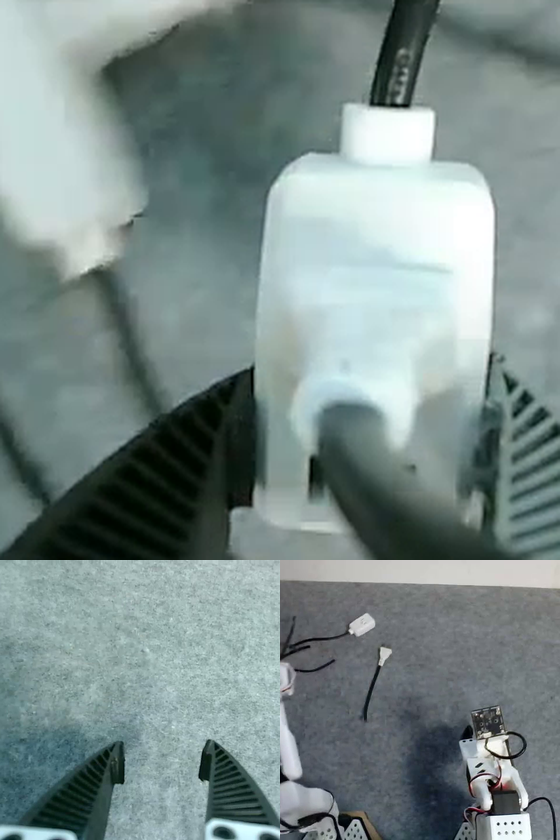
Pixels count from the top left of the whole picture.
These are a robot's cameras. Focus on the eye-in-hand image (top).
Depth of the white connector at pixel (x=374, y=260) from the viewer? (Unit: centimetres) 11.9
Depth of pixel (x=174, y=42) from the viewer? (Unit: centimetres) 24.8
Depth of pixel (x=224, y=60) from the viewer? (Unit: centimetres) 24.1
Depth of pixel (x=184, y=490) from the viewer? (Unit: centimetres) 10.7
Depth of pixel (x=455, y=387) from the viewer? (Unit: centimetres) 11.8
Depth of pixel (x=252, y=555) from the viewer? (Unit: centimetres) 25.5
